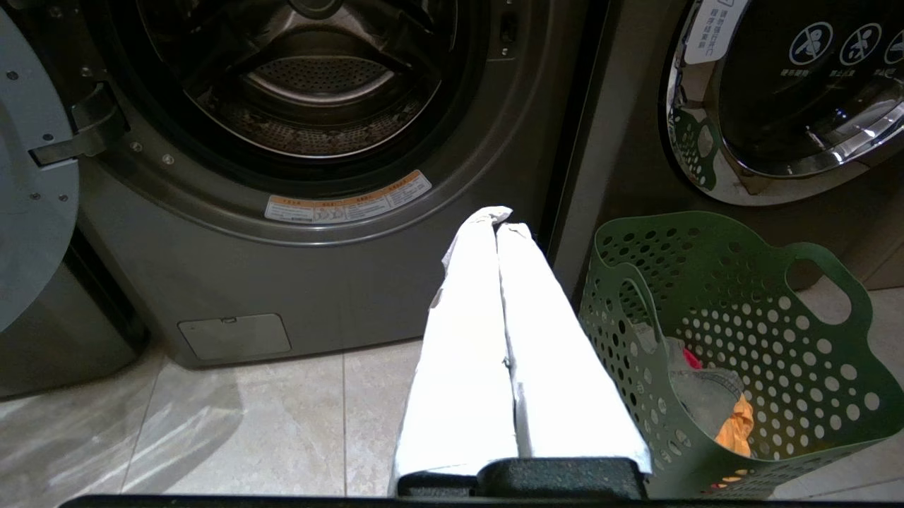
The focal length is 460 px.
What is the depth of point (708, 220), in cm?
73.6
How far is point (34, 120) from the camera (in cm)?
42.6
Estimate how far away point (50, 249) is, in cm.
49.0
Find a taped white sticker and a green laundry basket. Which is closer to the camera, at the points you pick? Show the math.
Taped white sticker: at (287, 209), depth: about 65.5 cm
Green laundry basket: at (686, 274), depth: about 80.6 cm
Compare the depths: 65.5 < 80.6
Answer: taped white sticker
